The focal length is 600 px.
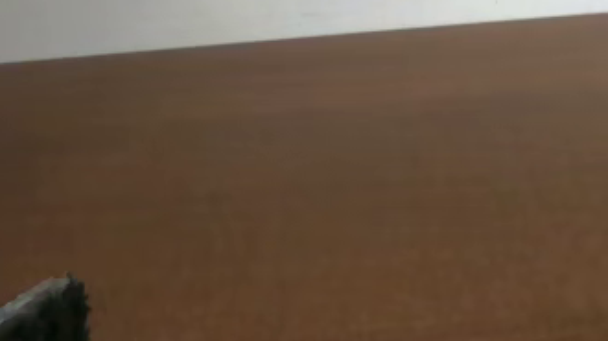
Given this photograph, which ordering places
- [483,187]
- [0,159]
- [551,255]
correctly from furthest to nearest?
[0,159]
[483,187]
[551,255]

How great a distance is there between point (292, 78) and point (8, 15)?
0.311m

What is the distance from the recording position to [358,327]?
1.007 ft

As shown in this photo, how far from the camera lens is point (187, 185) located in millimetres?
428

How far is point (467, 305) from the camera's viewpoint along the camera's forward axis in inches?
12.03

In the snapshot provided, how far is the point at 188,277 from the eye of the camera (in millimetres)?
355

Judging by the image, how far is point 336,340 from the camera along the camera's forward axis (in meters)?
0.303

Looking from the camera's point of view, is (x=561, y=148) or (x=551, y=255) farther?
(x=561, y=148)

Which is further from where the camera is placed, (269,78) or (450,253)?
(269,78)

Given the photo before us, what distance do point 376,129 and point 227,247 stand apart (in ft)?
0.489

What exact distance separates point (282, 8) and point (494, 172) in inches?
12.02

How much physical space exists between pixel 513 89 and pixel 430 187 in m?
0.143

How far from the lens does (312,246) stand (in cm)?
36.0

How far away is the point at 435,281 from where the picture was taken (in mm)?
323

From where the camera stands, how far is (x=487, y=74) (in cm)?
49.6

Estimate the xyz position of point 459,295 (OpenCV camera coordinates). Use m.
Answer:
(0.081, 0.065, 0.312)

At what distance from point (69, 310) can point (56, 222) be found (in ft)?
1.127

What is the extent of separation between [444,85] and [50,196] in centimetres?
31.0

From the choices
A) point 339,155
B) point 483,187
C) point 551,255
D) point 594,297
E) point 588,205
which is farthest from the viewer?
point 339,155

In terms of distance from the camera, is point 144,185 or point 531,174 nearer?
point 531,174

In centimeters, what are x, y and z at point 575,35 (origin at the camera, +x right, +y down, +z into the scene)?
(25.7, -12.6, 53.3)

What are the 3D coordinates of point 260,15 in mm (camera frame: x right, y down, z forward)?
(-43, -157, 604)

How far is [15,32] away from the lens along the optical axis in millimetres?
640
